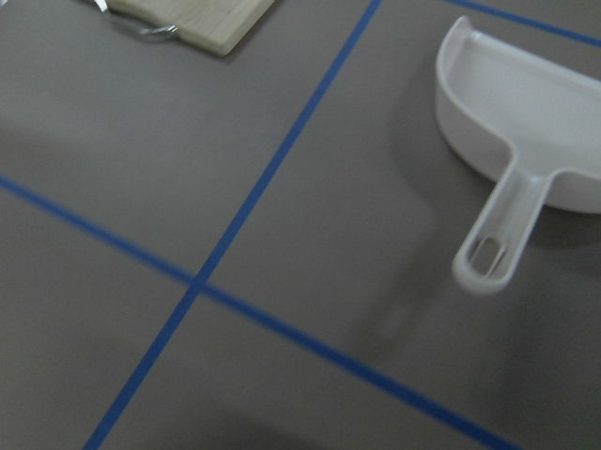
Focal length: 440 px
The estimated depth of the spot at pixel (362, 328) from the camera is 13 inches.
Between the spot at pixel (477, 149) and the spot at pixel (362, 328), the distance is 7 inches.
Relative to the camera, the spot at pixel (387, 379) sits at a depth of 12 inches.
Along the camera's viewing axis, the spot at pixel (540, 122) is 16 inches out.
In the comparison between the spot at pixel (477, 149) and the spot at pixel (439, 22), the closer to the camera is the spot at pixel (477, 149).
The z-distance from the camera to the spot at pixel (286, 386) is 13 inches.
From the lens, the spot at pixel (161, 285) is about 14 inches away.
